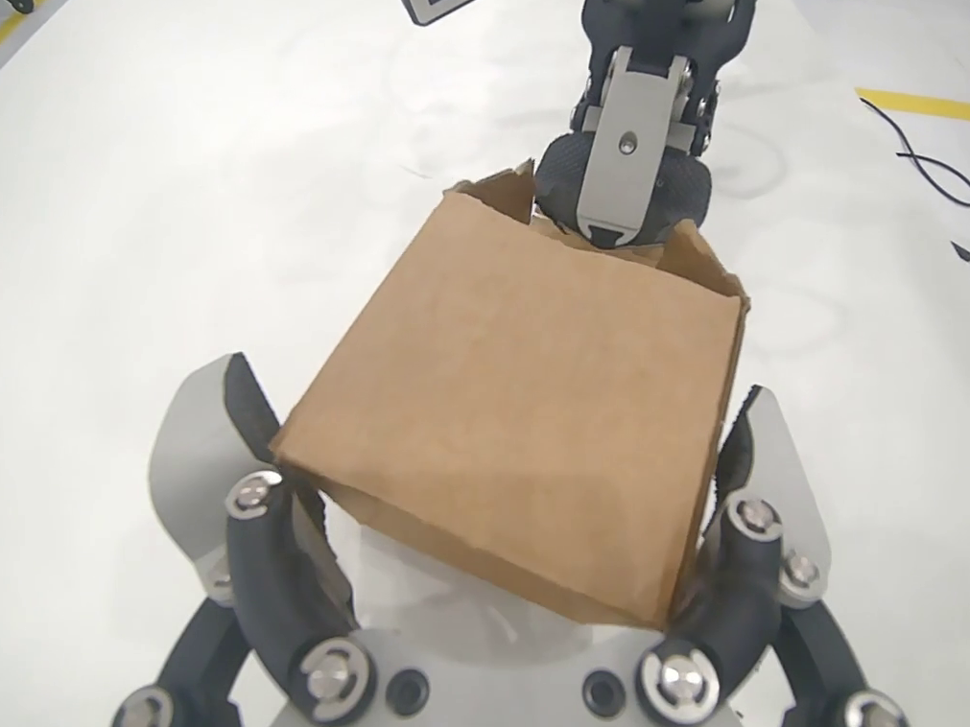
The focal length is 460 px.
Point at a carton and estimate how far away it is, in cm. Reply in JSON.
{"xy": [520, 391], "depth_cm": 9.9}
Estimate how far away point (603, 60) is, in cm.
13.2
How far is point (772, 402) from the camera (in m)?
0.11
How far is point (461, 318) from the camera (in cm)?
10.8
